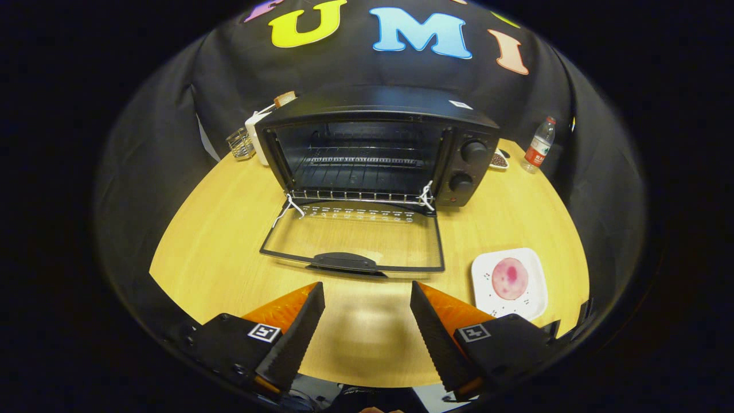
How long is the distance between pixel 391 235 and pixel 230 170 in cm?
64.9

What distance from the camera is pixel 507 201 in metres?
0.336

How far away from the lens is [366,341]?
17.3 cm

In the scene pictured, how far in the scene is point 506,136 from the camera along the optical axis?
0.592 meters

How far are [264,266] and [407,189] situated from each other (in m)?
0.296

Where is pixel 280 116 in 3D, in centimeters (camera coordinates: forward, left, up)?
(20.3, 13.0, 15.1)

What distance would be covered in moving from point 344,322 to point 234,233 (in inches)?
12.16

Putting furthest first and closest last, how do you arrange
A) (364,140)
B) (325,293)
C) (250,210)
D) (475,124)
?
(364,140)
(250,210)
(325,293)
(475,124)

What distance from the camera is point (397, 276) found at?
24.4cm

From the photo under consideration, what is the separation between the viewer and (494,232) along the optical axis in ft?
0.928

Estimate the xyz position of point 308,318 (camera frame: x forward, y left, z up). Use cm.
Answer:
(9.4, 4.2, -8.1)

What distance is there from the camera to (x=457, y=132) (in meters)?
0.196

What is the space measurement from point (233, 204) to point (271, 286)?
29.8 cm

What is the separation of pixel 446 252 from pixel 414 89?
0.366 meters

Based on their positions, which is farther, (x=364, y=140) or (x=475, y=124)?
(x=364, y=140)

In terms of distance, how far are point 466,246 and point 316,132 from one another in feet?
1.493

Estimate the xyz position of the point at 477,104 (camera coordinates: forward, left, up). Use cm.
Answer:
(50.5, -40.5, 46.9)

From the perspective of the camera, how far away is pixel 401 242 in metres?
0.287

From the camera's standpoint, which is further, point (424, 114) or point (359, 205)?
point (359, 205)

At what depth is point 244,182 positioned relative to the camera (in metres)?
0.451

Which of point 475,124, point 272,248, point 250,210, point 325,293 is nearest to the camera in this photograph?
point 475,124

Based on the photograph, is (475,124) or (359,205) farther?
(359,205)

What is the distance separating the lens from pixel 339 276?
0.817ft
